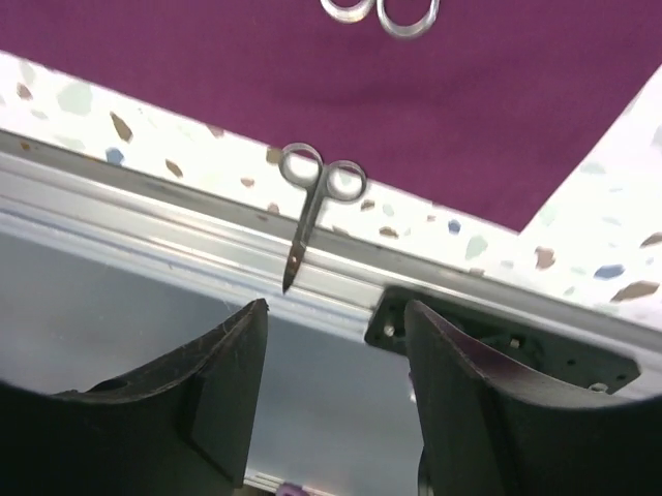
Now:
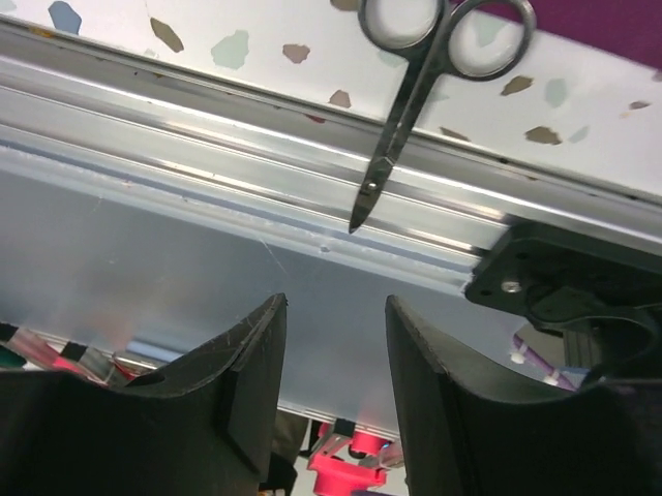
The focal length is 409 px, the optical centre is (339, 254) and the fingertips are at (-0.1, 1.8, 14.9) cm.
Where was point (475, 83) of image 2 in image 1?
[344, 202]
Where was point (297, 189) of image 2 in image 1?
[248, 261]
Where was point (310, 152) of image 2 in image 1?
[257, 237]
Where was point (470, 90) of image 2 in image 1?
[342, 206]
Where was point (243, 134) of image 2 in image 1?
[215, 225]
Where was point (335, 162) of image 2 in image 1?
[272, 244]
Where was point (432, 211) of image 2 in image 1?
[334, 278]
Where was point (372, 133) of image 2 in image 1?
[292, 227]
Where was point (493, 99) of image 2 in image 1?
[356, 211]
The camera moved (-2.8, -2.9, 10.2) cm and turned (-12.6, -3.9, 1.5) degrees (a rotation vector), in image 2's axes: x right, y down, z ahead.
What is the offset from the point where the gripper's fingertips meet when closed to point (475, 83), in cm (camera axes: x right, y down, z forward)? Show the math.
In image 1: (344, 202)
Lens distortion: small
With the camera's turn undone = (344, 202) rotated by (12.6, 3.9, -1.5) degrees = (370, 106)
Shift in x = 370 - 475 = -105 px
Pixels from centre = 370 - 339 = 31 px
Depth = (focal length * move right - pixels from centre * move ahead) / shift = (409 * (-2.8) - 31 * 10.2) / (-105) = (-1145.2 - 316.2) / (-105) = -1461.4 / (-105) = 13.9 cm
Right of the camera = (x - centre x) * depth / focal length = (475 - 339) * 13.9 / 409 = 4.6 cm
Down from the camera = (y - centre y) * depth / focal length = (83 - 254) * 13.9 / 409 = -5.8 cm
From the fingertips = (right, down, depth) - fingertips = (4.6, -5.8, 13.9) - (-0.1, 1.8, 14.9) = (4.7, -7.6, -1.0) cm
Between the fingers? no
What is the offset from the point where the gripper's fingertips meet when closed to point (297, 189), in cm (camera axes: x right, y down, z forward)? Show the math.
In image 1: (248, 261)
Lens distortion: small
With the camera's turn undone = (248, 261) rotated by (12.6, 3.9, -1.5) degrees = (274, 172)
Shift in x = 274 - 297 = -23 px
Pixels from centre = 274 - 339 = -65 px
Depth = (focal length * move right - pixels from centre * move ahead) / shift = (409 * (-2.8) - (-65) * 10.2) / (-23) = (-1145.2 - (-663)) / (-23) = -482.2 / (-23) = 21.0 cm
Right of the camera = (x - centre x) * depth / focal length = (297 - 339) * 21.0 / 409 = -2.2 cm
Down from the camera = (y - centre y) * depth / focal length = (189 - 254) * 21.0 / 409 = -3.3 cm
From the fingertips = (right, down, depth) - fingertips = (-2.2, -3.3, 21.0) - (-0.1, 1.8, 14.9) = (-2.1, -5.1, 6.1) cm
Between the fingers? no
